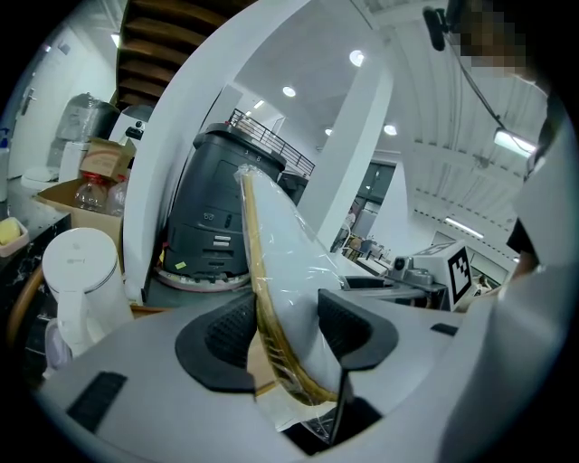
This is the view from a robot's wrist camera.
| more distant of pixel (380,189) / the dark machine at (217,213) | pixel (380,189) |
